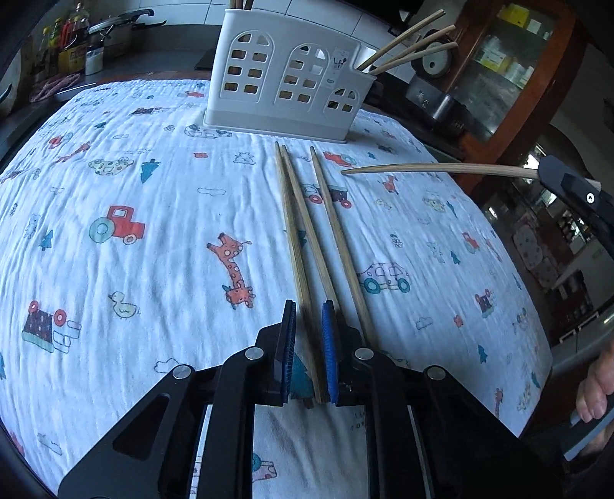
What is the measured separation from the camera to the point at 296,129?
0.874 ft

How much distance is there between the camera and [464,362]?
0.489 feet

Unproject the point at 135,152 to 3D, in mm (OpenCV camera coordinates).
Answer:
(-168, -92, 168)

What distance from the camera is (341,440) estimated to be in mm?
94

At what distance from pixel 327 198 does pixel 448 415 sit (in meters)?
0.18

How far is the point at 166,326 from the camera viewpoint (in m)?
0.10

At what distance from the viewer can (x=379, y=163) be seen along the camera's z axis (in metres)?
0.31

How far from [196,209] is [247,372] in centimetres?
12.6

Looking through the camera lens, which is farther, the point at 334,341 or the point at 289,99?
the point at 289,99

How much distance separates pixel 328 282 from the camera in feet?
0.49

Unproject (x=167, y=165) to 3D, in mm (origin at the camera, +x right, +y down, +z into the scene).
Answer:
(-125, -72, 171)

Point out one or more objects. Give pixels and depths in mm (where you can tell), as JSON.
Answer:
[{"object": "white utensil holder", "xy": [286, 83], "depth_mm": 212}, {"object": "wooden cabinet", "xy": [510, 69]}]

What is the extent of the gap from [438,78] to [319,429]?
1426 millimetres

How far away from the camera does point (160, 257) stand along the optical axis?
124 mm

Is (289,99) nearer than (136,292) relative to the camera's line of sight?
No

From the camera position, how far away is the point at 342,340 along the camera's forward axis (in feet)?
0.28

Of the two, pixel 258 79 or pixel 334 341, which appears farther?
pixel 258 79

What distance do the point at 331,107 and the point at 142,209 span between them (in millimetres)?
237
